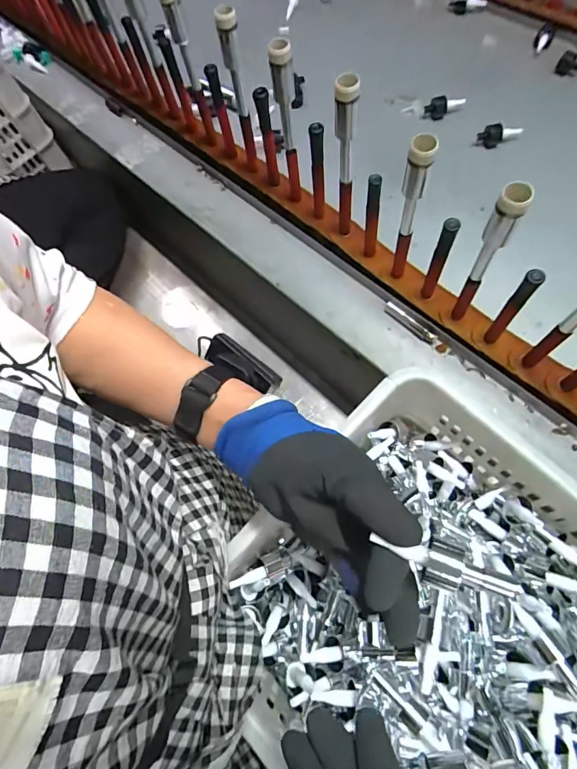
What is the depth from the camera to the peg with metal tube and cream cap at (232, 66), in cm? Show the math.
Opposite edges: (225, 5), (249, 170)
Actual size parallel to the image plane ≈ 23.8 cm
Apparent size = √((249 - 225)² + (170 - 5)²) = 167 px
Focal length ≈ 410 px
Distance = focal length · actual size / apparent size = 410 · 23.8 / 167 = 58.4 cm
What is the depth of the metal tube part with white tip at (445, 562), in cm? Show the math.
Opposite edges: (370, 536), (519, 596)
Actual size parallel to the image plane ≈ 10.1 cm
Apparent size = √((519 - 370)² + (596 - 536)²) = 161 px
Distance = focal length · actual size / apparent size = 410 · 10.1 / 161 = 25.7 cm
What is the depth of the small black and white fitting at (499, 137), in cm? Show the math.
Opposite edges: (477, 145), (519, 127)
Actual size parallel to the image plane ≈ 7.8 cm
Apparent size = √((519 - 477)² + (145 - 127)²) = 46 px
Distance = focal length · actual size / apparent size = 410 · 7.8 / 46 = 69.5 cm
